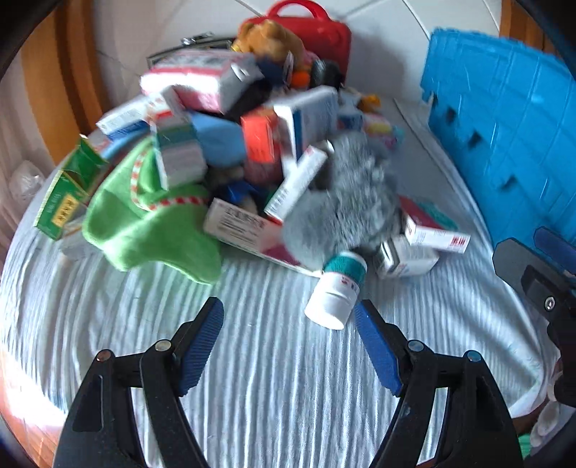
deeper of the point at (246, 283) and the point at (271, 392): The point at (246, 283)
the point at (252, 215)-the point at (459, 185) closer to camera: The point at (252, 215)
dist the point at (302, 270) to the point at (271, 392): 10.4 centimeters
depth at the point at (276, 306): 17.8 centimeters
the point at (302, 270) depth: 18.8 centimeters
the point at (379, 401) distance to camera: 13.1 centimeters
